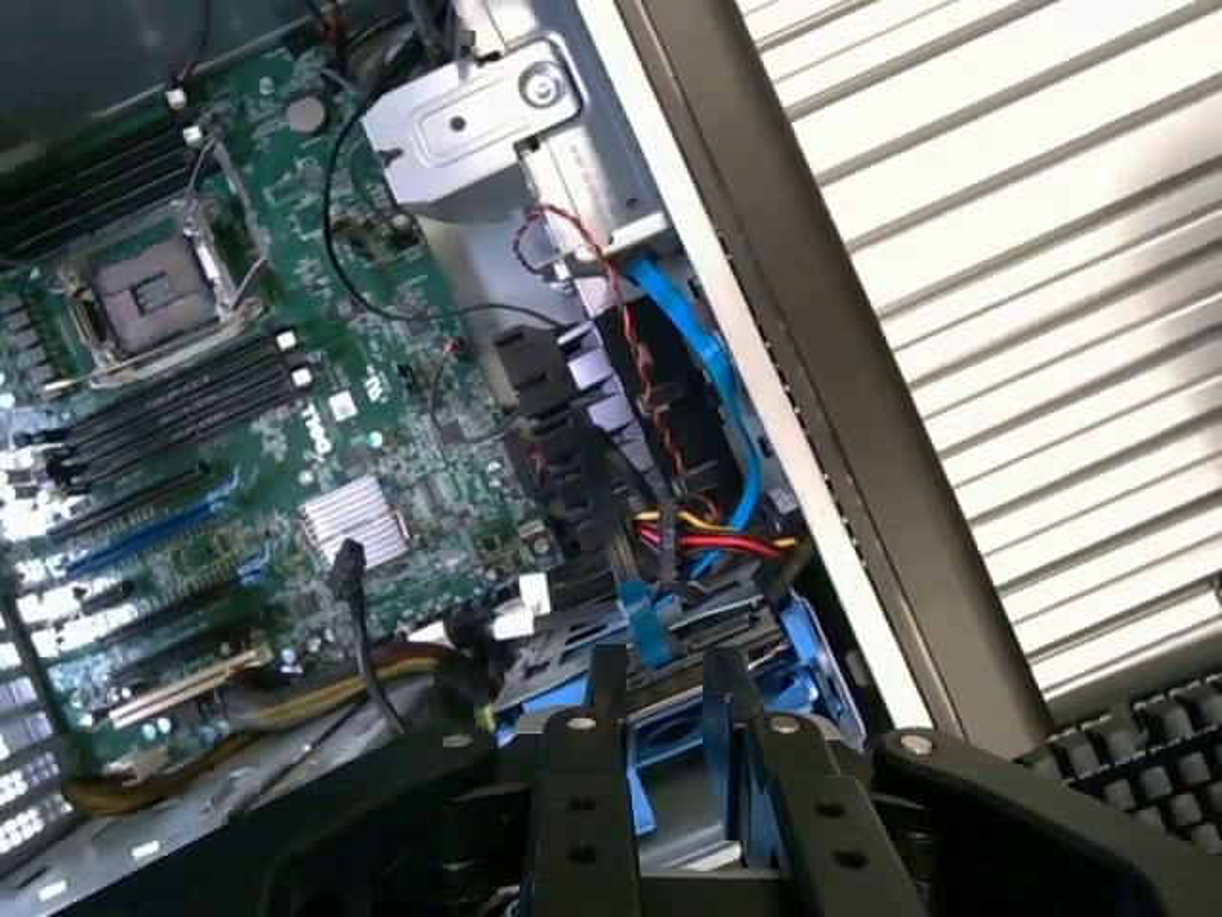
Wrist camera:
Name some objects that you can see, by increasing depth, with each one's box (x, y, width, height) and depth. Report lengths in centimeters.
- red twisted wire: [512, 203, 204, 313], 29.9 cm
- black keyboard: [1022, 674, 200, 180], 37.4 cm
- silver heatsink: [302, 476, 107, 93], 39.0 cm
- green motherboard: [0, 48, 558, 722], 40.1 cm
- silver ribbed metal panel: [741, 0, 481, 697], 40.4 cm

